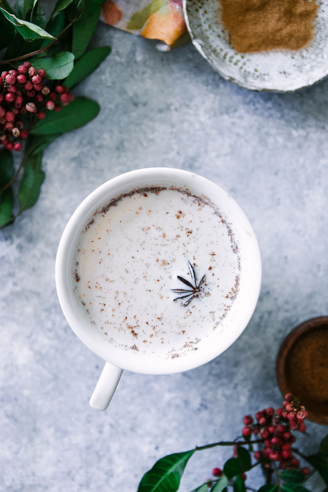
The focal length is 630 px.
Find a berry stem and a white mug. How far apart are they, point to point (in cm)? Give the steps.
Berry stem: pixel (228, 443), depth ≈ 34.7 cm
White mug: pixel (207, 342), depth ≈ 32.7 cm
Offset in the image plane ≈ 6.0 cm
Depth offset = 34.7 − 32.7 = 2.0 cm
Distance = √(offset in the image plane² + depth offset²) = √(6.0² + 2.0²) = 6.3 cm
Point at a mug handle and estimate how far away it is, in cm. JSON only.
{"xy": [105, 386], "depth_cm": 31.4}
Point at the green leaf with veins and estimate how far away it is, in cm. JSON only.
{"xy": [67, 117], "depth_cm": 35.9}
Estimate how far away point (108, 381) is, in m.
0.315
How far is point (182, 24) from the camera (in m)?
0.354
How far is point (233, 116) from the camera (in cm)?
37.1
